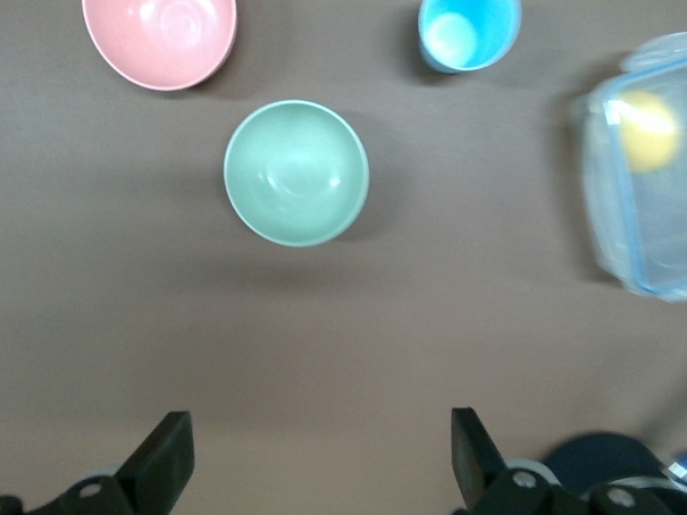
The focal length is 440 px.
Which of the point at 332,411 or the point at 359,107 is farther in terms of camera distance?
the point at 332,411

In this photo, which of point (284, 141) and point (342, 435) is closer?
point (284, 141)

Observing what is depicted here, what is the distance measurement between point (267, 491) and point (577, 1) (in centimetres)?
64.3

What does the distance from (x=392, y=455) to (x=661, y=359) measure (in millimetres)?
330

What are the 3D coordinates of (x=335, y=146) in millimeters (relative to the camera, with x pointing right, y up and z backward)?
(-8, 111, -441)

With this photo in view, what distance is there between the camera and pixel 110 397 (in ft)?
1.751

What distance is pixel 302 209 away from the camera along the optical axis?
0.461m

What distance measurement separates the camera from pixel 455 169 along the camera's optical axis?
1.478ft

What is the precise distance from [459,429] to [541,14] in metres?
0.425

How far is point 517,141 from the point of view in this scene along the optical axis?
44.0cm

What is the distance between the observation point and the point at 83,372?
0.528m

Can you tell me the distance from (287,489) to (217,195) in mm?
374

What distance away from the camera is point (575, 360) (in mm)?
494

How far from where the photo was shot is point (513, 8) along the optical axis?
1.148ft

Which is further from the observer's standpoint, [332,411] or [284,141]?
[332,411]

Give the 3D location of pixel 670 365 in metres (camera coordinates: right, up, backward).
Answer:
(0.373, -0.124, -0.489)

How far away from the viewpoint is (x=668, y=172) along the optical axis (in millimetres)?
405

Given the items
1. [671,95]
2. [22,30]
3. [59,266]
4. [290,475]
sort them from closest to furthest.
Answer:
[671,95]
[22,30]
[59,266]
[290,475]

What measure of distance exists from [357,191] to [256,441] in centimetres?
33.2

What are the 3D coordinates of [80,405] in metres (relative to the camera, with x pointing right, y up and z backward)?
(-0.321, -0.181, -0.538)

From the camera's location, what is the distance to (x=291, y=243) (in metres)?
0.435

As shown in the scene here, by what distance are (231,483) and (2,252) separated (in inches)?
15.07

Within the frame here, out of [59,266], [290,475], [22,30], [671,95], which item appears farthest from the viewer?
[290,475]
